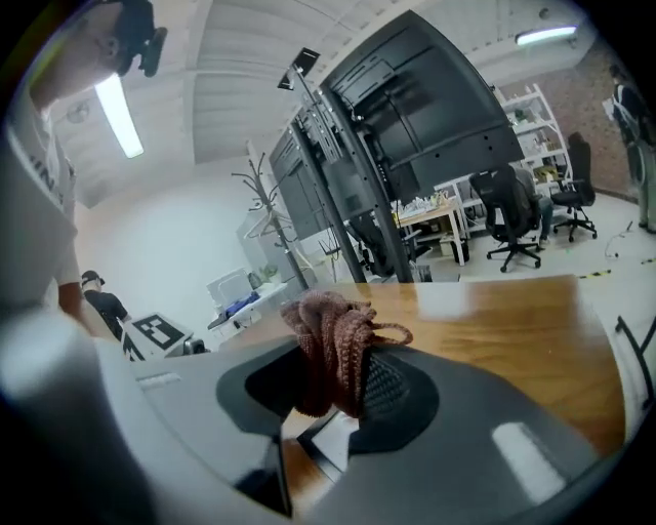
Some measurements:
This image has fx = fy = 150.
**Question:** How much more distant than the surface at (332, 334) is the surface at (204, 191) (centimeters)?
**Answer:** 159.4

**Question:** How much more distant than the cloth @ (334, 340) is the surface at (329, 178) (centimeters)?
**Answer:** 56.2

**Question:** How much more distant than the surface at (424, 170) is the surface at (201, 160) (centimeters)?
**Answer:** 126.7

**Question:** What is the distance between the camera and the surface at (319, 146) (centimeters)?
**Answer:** 56.4

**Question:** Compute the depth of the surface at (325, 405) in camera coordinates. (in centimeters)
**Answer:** 8.2

